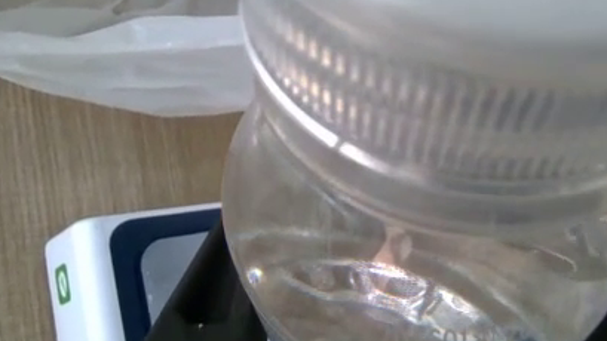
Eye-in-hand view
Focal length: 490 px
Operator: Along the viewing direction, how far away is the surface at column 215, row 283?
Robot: 0.088 m
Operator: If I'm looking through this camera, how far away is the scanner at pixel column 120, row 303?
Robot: 0.217 m
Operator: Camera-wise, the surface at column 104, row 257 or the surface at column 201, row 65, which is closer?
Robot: the surface at column 104, row 257
